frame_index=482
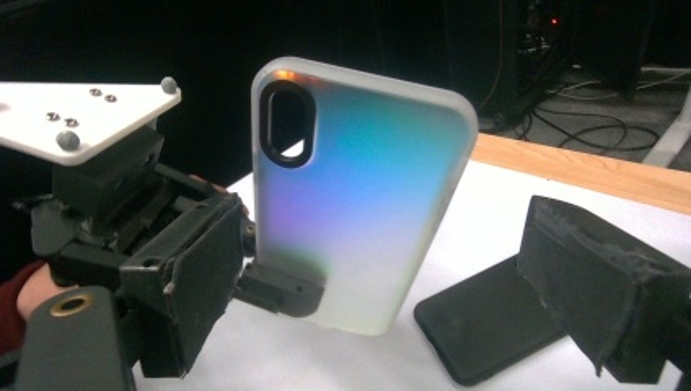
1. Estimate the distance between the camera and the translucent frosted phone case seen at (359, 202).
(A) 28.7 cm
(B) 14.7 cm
B
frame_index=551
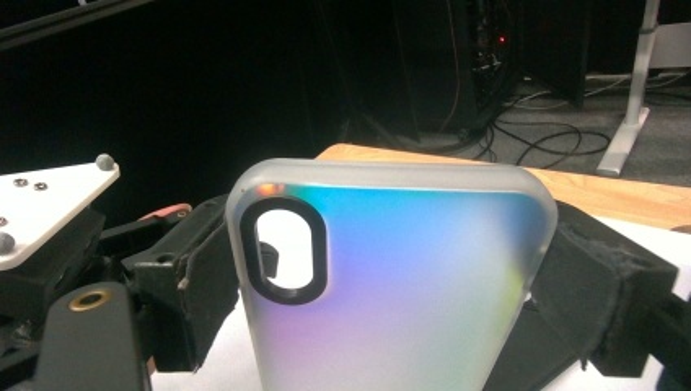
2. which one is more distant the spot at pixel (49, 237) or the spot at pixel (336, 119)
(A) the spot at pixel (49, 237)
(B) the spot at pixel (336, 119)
B
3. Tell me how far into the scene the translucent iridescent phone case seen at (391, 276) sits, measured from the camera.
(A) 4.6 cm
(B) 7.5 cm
B
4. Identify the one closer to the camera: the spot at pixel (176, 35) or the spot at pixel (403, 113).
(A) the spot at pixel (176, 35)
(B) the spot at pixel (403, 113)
A
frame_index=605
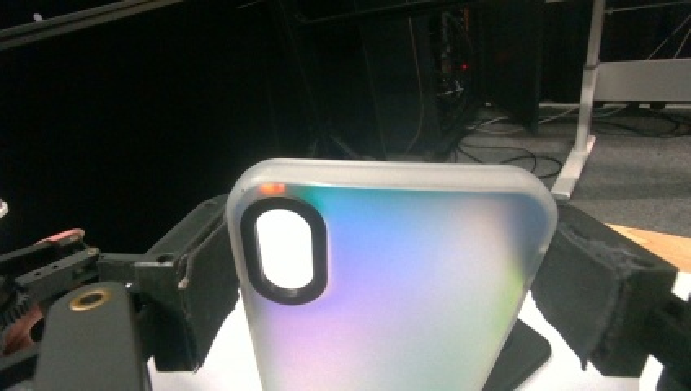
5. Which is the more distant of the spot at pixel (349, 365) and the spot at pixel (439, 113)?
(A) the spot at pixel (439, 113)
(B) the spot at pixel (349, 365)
A
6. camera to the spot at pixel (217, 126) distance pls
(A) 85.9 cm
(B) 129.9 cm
B
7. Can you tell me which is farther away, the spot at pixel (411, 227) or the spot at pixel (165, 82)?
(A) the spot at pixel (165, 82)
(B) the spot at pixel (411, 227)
A
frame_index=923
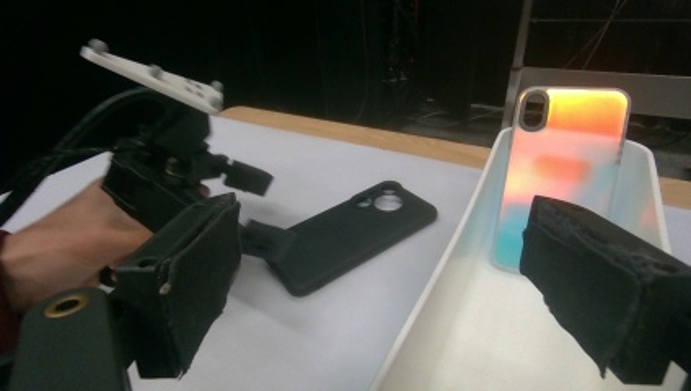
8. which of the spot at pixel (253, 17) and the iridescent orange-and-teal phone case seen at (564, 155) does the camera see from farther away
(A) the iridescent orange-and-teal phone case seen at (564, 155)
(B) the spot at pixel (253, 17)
B
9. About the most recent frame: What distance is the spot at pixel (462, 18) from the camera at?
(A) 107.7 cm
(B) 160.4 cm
B
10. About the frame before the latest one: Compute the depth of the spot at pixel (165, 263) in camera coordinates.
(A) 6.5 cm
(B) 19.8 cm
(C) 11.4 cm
A
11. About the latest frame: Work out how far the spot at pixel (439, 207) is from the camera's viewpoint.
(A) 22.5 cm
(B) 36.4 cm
B
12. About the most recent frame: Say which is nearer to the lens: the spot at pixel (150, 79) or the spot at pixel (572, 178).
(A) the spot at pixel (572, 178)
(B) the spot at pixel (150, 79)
B
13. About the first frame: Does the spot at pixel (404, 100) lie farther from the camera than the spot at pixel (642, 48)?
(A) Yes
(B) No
B
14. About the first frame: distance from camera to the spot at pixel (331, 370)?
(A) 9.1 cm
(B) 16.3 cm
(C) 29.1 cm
C
